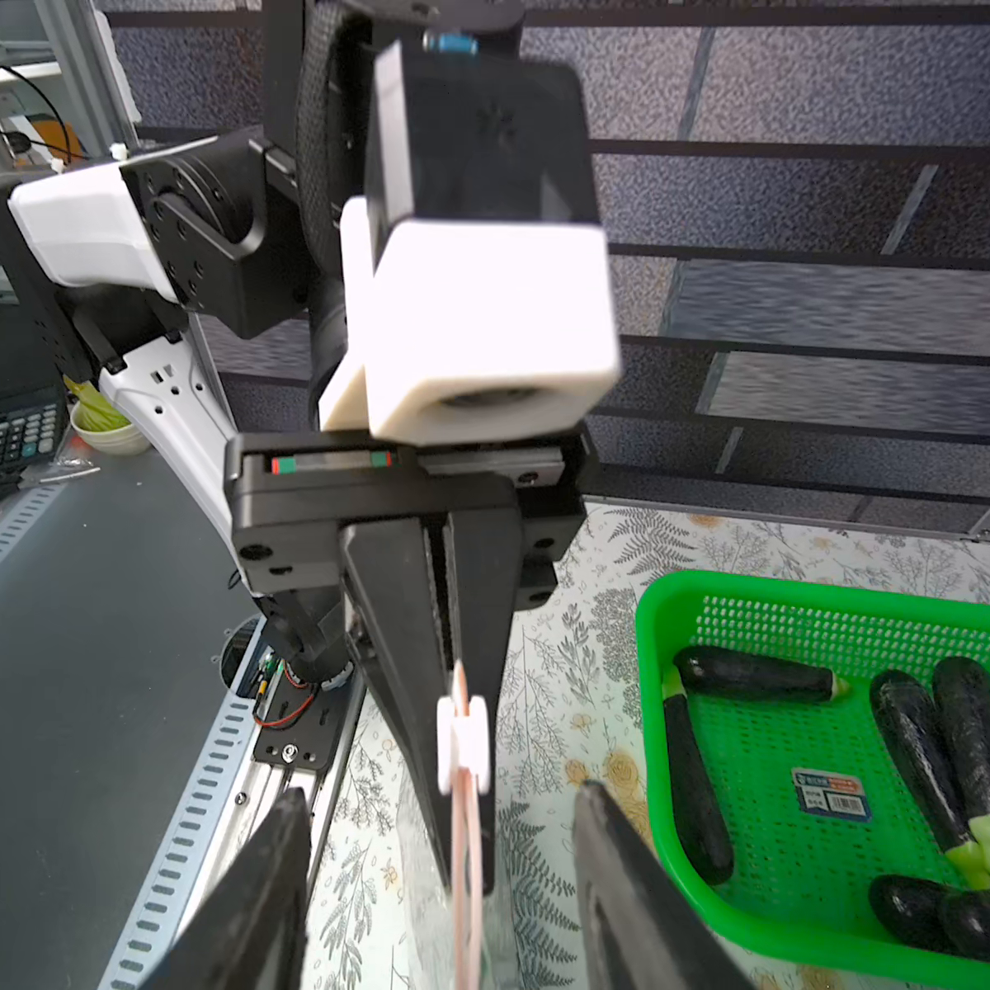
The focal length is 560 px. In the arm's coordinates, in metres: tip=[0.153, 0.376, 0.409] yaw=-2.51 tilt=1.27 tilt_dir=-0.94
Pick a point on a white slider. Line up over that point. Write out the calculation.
White slider: at (460, 741)
Where the gripper would land: (438, 872)
Gap right in the image ≈ 0.005 m
Gap up in the image ≈ 0.021 m
Image right, in the arm's axes = (cos(yaw), sin(yaw)) = (cos(-2.51), sin(-2.51)) = (-0.807, -0.590)
Image up, in the arm's axes = (-sin(yaw), cos(yaw)) = (0.590, -0.807)
Move = gap right · image right + gap up · image up = 0.005 · (-0.807, -0.590) + 0.021 · (0.590, -0.807) = (0.008, -0.020) m
Goal = tip + move = (0.153, 0.376) + (0.008, -0.020) = (0.161, 0.356) m
Distance to move = √(0.008² + (-0.020)²) = 0.022 m
Already lined up (within 0.02 m)? 0.022 ≥ 0.02, so no
